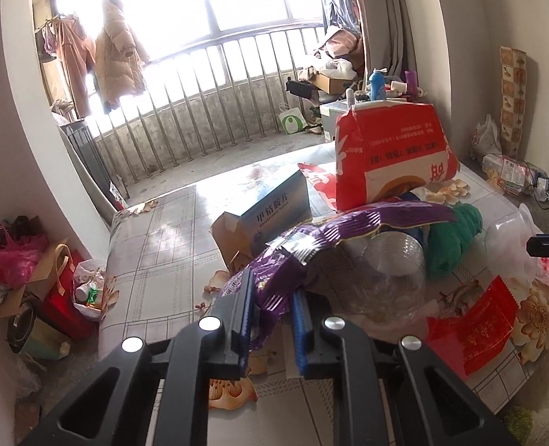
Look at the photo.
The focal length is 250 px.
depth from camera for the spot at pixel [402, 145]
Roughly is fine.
0.2 m.
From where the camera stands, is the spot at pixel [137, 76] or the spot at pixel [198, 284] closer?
It looks like the spot at pixel [198, 284] is nearer.
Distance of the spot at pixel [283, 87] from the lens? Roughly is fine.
I'd say 2.1 m.
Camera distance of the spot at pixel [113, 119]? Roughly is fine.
Maybe 1.9 m.
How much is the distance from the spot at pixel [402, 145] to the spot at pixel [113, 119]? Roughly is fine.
Close to 2.5 m.
